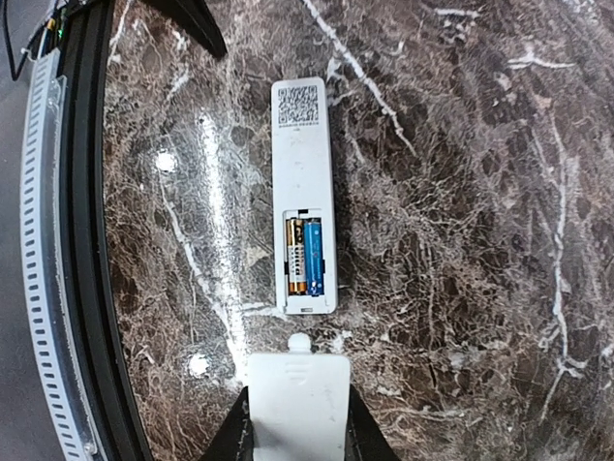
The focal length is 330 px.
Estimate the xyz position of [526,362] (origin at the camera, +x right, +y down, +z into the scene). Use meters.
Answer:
(0.153, 0.091, 0.184)

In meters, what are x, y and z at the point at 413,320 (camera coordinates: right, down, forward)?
(0.068, 0.057, 0.199)

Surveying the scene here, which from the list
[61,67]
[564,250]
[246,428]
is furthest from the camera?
[61,67]

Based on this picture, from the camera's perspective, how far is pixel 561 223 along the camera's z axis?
0.618 ft

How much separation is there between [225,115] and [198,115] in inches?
0.90

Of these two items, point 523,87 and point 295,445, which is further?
point 523,87

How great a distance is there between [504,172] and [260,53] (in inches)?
7.86

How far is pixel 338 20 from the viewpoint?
22.5 centimetres

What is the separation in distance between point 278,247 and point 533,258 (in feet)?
0.562

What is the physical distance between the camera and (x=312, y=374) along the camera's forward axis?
0.076 meters

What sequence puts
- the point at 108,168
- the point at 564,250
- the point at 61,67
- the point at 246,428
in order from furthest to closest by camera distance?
the point at 61,67, the point at 108,168, the point at 564,250, the point at 246,428

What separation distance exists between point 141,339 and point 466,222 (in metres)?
0.248

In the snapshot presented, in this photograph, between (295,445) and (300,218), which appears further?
(300,218)

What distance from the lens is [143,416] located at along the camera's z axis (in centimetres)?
21.7

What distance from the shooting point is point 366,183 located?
211 mm

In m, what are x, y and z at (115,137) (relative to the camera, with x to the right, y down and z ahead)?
(-0.163, -0.080, 0.243)

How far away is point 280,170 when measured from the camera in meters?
0.197

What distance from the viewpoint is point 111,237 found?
0.769 ft

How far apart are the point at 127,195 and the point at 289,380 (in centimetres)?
22.0

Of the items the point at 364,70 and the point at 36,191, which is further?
the point at 36,191

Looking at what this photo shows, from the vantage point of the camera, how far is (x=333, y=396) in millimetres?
75

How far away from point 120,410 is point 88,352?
57 mm

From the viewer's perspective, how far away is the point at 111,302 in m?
0.230
